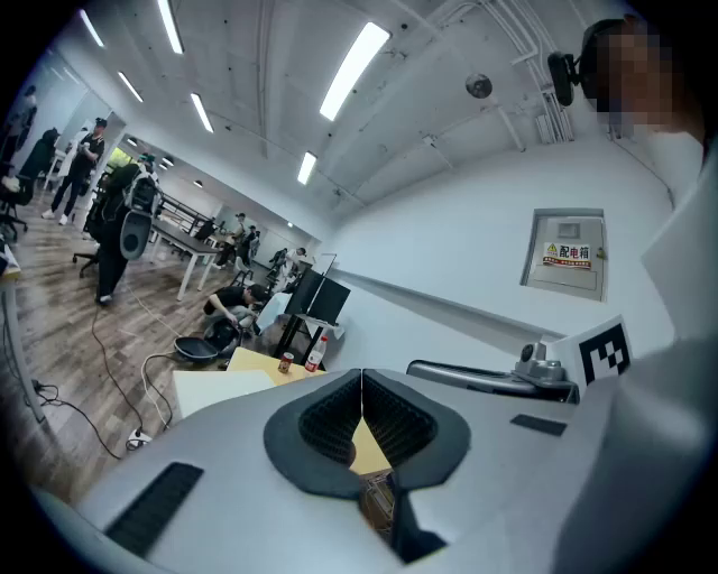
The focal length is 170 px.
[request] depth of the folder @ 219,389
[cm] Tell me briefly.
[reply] From where the picture was taken, the folder @ 219,389 is about 36.0cm away.
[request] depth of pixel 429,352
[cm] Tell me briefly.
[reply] From where the picture was taken, pixel 429,352 is about 116.2cm away.
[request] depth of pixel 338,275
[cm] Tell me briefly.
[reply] From where the picture was taken, pixel 338,275 is about 332.6cm away.
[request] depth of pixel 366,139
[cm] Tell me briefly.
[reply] From where the picture was taken, pixel 366,139 is about 212.2cm away.
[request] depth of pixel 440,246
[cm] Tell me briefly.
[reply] From where the picture was taken, pixel 440,246 is about 136.6cm away.
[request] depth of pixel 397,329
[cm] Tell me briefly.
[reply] From where the picture was taken, pixel 397,329 is about 151.5cm away.
